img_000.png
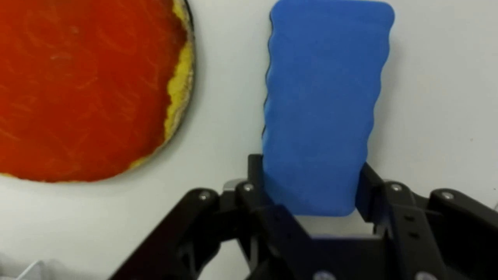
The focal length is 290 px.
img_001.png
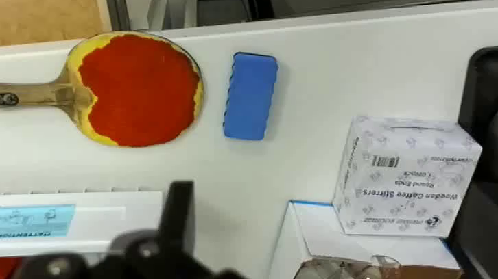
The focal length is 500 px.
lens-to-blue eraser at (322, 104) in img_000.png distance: 13.7 cm
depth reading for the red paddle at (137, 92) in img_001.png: 59.6 cm
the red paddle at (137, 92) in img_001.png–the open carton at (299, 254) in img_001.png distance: 29.0 cm
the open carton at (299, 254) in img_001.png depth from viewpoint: 65.4 cm
